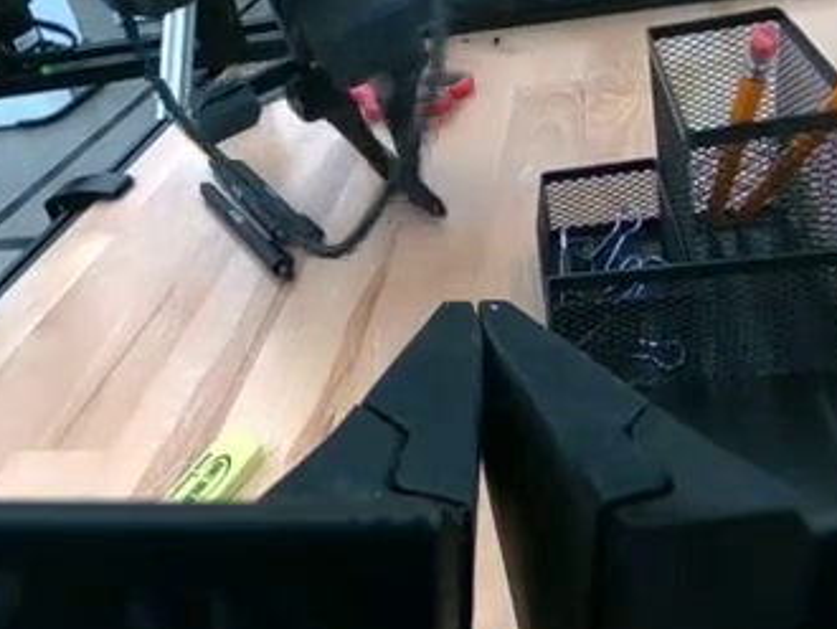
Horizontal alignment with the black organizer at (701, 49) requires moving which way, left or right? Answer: right
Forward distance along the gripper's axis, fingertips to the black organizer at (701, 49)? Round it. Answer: 0.22 m
